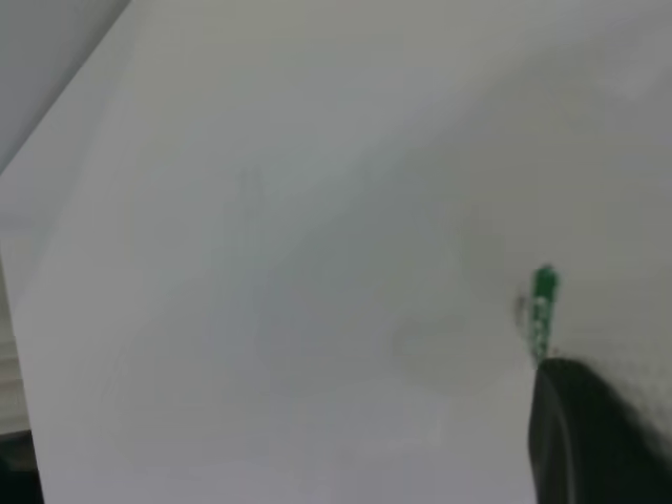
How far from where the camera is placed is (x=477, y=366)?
0.246 m

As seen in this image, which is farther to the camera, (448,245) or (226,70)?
(226,70)

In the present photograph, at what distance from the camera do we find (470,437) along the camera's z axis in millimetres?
251

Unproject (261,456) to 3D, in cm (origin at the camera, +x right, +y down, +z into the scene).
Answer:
(-4.2, 10.2, 33.4)

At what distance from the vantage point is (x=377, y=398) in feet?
0.919

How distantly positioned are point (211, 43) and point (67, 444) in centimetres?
31.7

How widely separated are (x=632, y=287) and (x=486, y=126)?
76 millimetres

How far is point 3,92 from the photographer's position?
45.2 centimetres

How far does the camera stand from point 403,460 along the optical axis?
0.896 ft

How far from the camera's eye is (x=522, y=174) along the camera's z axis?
9.00 inches

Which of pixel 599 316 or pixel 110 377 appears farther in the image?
pixel 110 377

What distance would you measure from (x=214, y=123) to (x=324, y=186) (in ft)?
0.284

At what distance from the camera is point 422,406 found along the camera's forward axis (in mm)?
265

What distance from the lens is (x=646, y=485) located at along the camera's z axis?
0.274 feet

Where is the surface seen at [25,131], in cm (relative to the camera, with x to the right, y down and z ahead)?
(-24.1, -9.7, 49.3)

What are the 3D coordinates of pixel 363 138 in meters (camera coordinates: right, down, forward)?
(0.009, -0.052, 0.275)

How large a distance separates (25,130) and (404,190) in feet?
1.171

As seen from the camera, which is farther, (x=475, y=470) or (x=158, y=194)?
(x=158, y=194)

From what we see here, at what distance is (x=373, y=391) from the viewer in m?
0.282

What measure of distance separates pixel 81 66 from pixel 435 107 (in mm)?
293

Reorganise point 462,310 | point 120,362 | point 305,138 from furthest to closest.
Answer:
1. point 120,362
2. point 305,138
3. point 462,310

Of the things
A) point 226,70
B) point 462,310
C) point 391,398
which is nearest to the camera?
point 462,310

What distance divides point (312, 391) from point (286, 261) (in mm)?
63
